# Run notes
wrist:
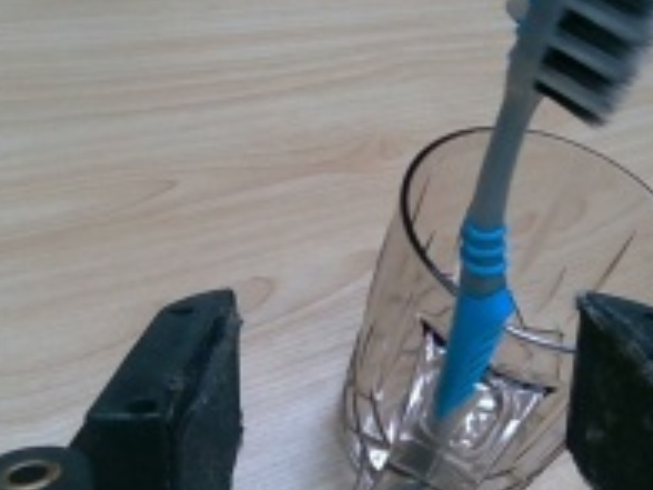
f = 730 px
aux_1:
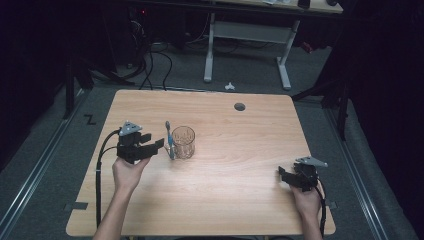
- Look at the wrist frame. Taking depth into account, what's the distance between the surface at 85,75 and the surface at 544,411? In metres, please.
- 0.272 m
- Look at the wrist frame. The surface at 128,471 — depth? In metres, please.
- 0.071 m
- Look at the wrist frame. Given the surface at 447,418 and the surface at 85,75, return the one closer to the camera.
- The surface at 447,418
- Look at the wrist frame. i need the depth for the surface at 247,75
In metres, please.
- 0.371 m
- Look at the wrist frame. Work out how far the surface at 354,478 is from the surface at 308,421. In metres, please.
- 0.025 m
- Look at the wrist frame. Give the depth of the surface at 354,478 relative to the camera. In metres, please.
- 0.232 m
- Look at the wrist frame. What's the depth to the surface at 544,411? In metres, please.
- 0.166 m
